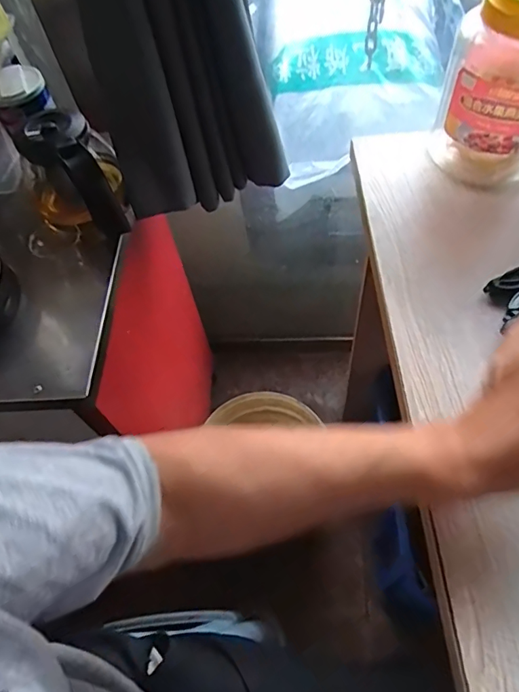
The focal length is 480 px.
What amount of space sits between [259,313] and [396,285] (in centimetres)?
79.0

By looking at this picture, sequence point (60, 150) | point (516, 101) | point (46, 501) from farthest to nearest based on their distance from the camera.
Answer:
point (60, 150) → point (516, 101) → point (46, 501)

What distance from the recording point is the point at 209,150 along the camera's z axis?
2.083 feet

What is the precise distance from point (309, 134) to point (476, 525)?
3.038 ft

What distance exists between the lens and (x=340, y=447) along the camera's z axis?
1.046ft

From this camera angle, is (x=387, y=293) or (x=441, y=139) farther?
(x=441, y=139)

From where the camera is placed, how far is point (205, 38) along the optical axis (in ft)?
1.769

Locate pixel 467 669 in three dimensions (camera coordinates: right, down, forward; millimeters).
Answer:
(128, 199, 291)

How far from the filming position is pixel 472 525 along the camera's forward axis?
32.8 cm

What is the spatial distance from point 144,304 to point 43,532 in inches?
32.18

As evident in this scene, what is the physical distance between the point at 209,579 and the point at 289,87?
3.174 feet

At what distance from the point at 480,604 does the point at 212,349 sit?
0.999m

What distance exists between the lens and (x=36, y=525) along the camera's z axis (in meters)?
0.247

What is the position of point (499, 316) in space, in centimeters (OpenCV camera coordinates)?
(21.2, -2.6, 41.8)

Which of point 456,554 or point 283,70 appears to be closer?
point 456,554

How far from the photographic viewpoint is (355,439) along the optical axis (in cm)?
32.1

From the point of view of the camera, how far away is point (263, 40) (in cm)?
114.4

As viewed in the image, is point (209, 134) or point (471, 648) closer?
point (471, 648)

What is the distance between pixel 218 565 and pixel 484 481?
0.580 metres

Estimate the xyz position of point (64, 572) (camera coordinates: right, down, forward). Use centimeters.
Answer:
(-10.3, 12.0, 26.0)

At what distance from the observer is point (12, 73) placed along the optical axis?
57.2 cm

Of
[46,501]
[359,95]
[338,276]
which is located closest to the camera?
[46,501]

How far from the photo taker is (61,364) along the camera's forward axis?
1.650ft
